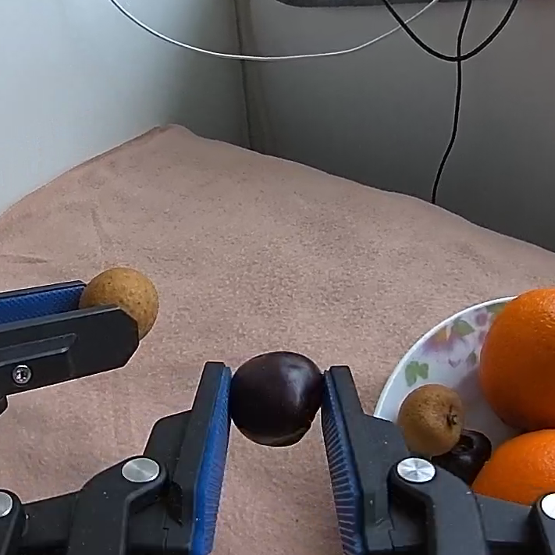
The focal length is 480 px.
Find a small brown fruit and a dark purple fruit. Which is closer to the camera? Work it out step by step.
Small brown fruit: pixel (118, 287), depth ≈ 14.4 cm
Dark purple fruit: pixel (278, 389), depth ≈ 10.9 cm
Depths: 10.9 < 14.4
Closer to the camera: dark purple fruit
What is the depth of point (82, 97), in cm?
39.9
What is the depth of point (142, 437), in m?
0.216
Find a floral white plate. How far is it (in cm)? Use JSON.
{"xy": [447, 354], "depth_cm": 21.1}
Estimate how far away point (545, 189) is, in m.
0.399
